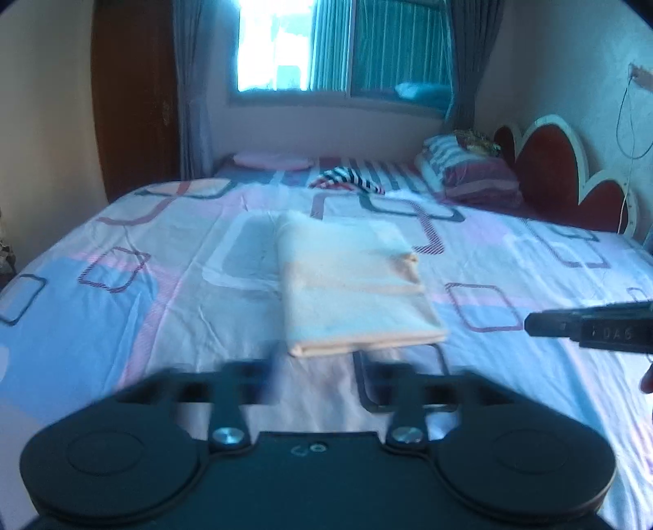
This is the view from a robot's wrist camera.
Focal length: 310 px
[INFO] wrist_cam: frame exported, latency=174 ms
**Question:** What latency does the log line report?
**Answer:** The log line reports a latency of 174 ms.

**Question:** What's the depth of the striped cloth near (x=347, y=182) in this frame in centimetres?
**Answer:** 115.3 cm

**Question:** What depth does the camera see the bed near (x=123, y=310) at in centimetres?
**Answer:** 33.1 cm

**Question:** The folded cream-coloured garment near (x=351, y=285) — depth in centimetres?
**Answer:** 36.6 cm

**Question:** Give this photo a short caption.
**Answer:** Robot gripper facing a bed

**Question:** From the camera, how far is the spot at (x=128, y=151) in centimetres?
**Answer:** 198.2 cm

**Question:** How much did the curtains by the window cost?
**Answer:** I can't tell what the curtains cost from a photo.

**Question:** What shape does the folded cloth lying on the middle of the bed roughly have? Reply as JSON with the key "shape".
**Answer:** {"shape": "rectangle"}

